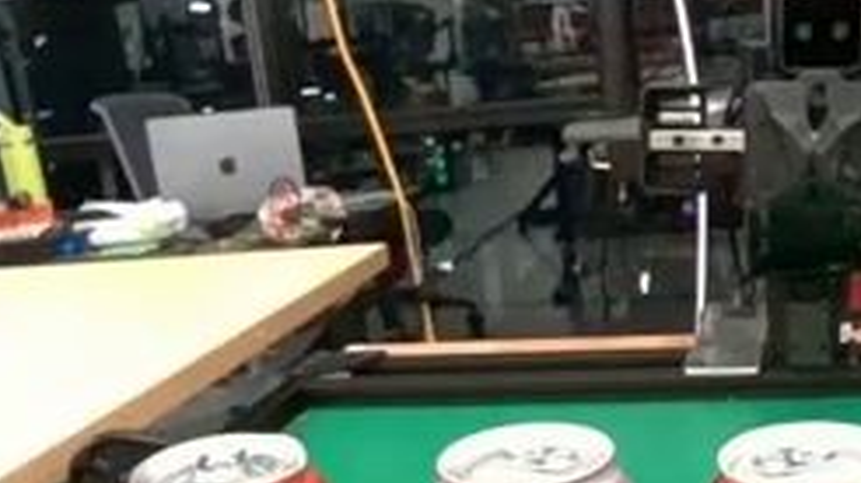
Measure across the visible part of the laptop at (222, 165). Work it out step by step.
Real size ≈ 29.7 cm
Opposite edges: (156, 173), (299, 157)
Apparent size = √((299 − 156)² + (173 − 157)²) = 144 px
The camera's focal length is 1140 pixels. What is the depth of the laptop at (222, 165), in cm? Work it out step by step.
Distance from the camera = focal length × real size ÷ apparent size = 1140 × 29.7 ÷ 144 = 235.1 cm
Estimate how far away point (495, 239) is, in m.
3.885
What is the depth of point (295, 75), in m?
3.477
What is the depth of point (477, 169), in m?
3.811
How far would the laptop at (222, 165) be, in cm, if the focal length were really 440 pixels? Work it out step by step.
Distance from the camera = focal length × real size ÷ apparent size = 440 × 29.7 ÷ 144 = 90.8 cm
